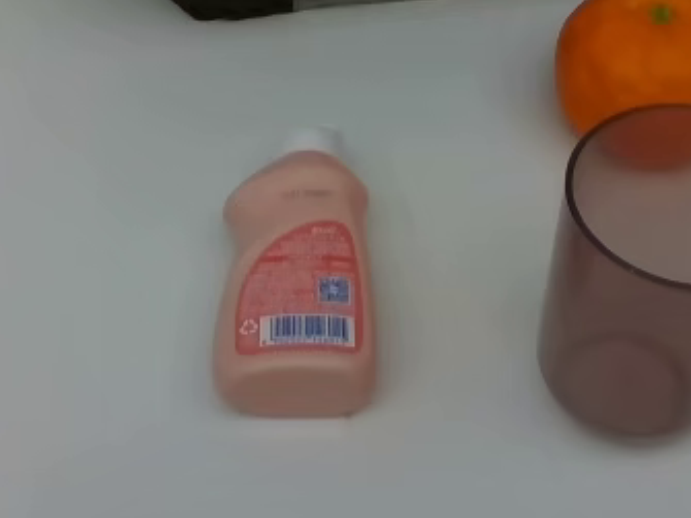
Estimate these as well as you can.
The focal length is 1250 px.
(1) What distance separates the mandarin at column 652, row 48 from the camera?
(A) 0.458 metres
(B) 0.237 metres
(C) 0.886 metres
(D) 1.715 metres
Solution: A
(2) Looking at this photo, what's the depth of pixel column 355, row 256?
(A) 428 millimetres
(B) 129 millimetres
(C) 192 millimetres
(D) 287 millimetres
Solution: A
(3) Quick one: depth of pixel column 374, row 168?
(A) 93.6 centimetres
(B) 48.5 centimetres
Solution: B
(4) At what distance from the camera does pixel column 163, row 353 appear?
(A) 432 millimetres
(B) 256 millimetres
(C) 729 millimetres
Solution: A
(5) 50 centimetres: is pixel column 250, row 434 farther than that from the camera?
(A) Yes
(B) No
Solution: B
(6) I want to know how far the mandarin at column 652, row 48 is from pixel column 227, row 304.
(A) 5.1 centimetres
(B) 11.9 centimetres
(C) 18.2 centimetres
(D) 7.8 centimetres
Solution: C
